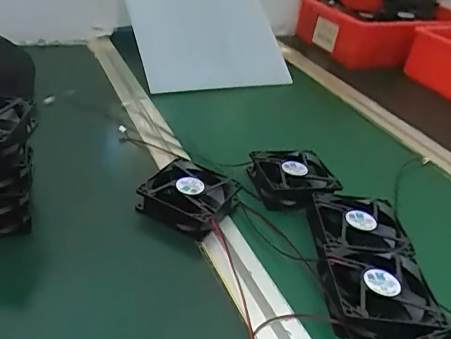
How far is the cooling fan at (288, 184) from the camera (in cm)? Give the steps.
Edge pixels: (251, 181), (338, 179)
Real span ≈ 9.8 cm
Apparent span = √((338 − 251)² + (181 − 179)²) = 87 px
Focal length ≈ 460 px
Distance from the camera = focal length × real span ÷ apparent span = 460 × 9.8 ÷ 87 = 51.8 cm
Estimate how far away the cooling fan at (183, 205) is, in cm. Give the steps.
Edge pixels: (149, 178), (225, 215)
Real span ≈ 8.8 cm
Apparent span = √((225 − 149)² + (215 − 178)²) = 85 px
Distance from the camera = focal length × real span ÷ apparent span = 460 × 8.8 ÷ 85 = 47.6 cm
